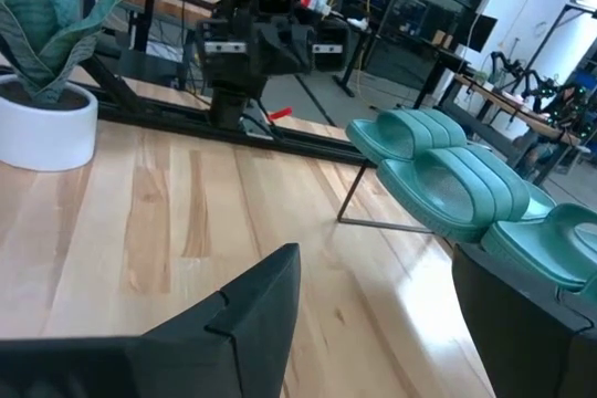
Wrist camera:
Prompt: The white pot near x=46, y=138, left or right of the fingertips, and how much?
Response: Left by 34.2 centimeters.

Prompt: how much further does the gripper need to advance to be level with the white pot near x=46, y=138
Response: 28.7 centimeters.

